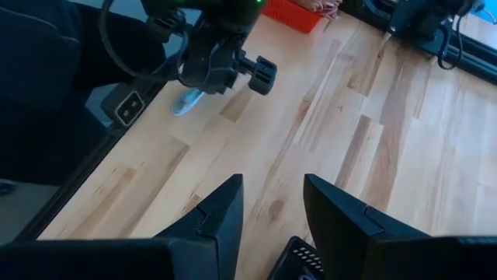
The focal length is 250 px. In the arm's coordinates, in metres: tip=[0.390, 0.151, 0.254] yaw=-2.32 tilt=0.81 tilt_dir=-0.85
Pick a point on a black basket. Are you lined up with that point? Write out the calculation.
Black basket: at (299, 261)
Spot straight below the gripper: (240, 236)
Gap right in the image: about 0.078 m
Gap up in the image: about -0.031 m
Image right, in the arm's axes = (cos(yaw), sin(yaw)) = (cos(-2.32), sin(-2.32)) = (-0.681, -0.732)
Image up, in the arm's axes = (-sin(yaw), cos(yaw)) = (0.732, -0.681)
Move = gap right * image right + gap up * image up = 0.078 * (-0.681, -0.732) + (-0.031) * (0.732, -0.681) = (-0.076, -0.036) m
Target = tip + move = (0.390, 0.151) + (-0.076, -0.036) = (0.314, 0.115) m
Distance to move = sqrt((-0.076)^2 + (-0.036)^2) = 0.084 m
Lined up (within 0.02 m)? 0.084 >= 0.02, so no
